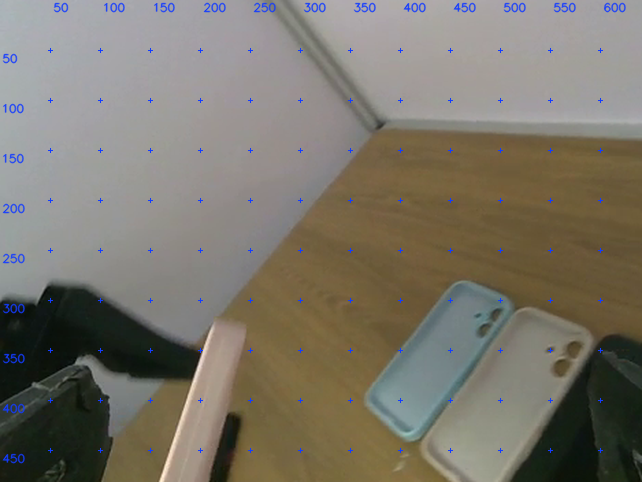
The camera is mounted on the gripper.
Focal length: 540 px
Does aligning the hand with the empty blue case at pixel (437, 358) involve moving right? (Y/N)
Y
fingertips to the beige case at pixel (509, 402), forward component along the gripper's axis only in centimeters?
roughly 23.4 centimeters
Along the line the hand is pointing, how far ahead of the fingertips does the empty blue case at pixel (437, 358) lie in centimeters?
roughly 30.8 centimeters
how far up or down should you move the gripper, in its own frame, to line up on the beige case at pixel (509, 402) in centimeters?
down 24.6 centimeters
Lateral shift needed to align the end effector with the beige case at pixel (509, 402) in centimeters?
right 12.6 centimeters
